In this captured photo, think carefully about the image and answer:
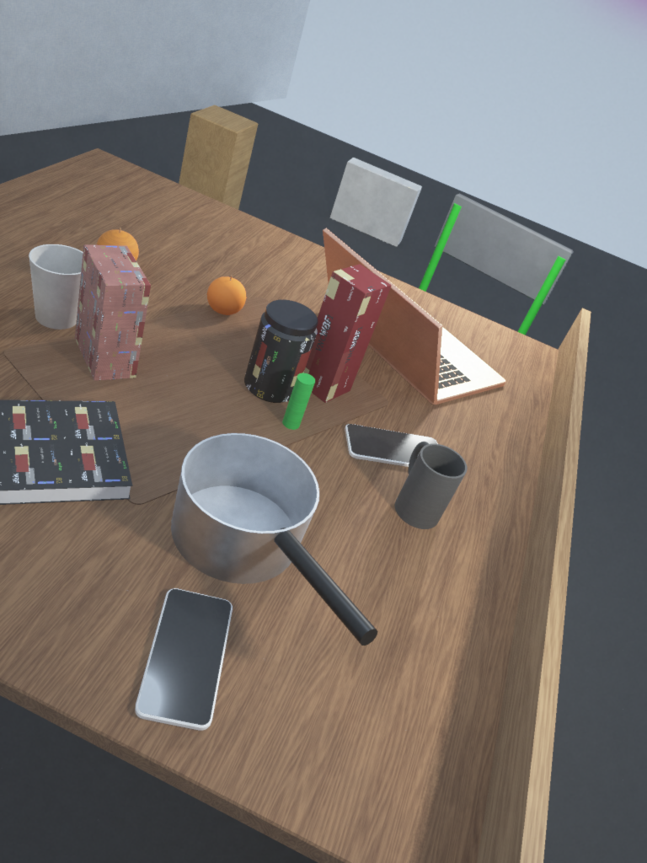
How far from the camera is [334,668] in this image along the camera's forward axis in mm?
831

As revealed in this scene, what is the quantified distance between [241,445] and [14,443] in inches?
11.08

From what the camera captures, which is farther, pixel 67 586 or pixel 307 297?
pixel 307 297

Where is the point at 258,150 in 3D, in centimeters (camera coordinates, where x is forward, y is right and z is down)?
(466.7, -41.6, -178.9)

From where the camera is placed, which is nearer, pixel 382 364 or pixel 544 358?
pixel 382 364

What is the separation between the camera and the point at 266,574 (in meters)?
0.888

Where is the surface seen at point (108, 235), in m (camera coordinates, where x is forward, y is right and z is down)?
(1.306, -0.384, -0.349)

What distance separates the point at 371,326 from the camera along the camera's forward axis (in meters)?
1.174

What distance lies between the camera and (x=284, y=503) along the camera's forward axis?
988mm

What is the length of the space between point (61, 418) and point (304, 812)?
57.3 cm

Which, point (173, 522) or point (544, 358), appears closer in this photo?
point (173, 522)

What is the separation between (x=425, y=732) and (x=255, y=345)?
61.0 centimetres

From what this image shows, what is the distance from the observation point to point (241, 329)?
1313mm

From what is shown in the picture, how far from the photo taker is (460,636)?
36.23 inches

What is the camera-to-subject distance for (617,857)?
67.72 inches

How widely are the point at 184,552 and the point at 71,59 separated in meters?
3.814

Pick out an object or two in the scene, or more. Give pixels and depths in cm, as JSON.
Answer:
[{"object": "cup", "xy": [54, 286], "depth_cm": 110.2}, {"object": "cylinder", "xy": [298, 401], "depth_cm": 110.3}]

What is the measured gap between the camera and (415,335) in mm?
1223
